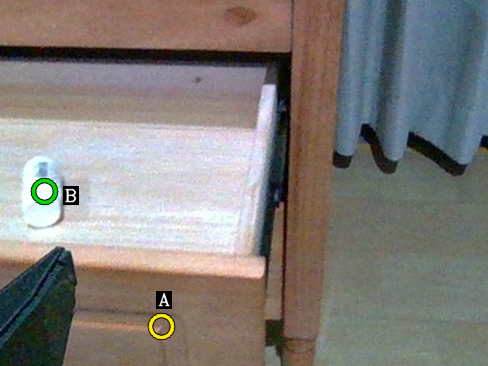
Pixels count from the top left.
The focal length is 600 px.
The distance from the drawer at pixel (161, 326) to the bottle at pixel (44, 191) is 148 millimeters.
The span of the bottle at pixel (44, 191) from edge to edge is 28 millimeters.
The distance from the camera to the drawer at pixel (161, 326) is 305 millimeters.
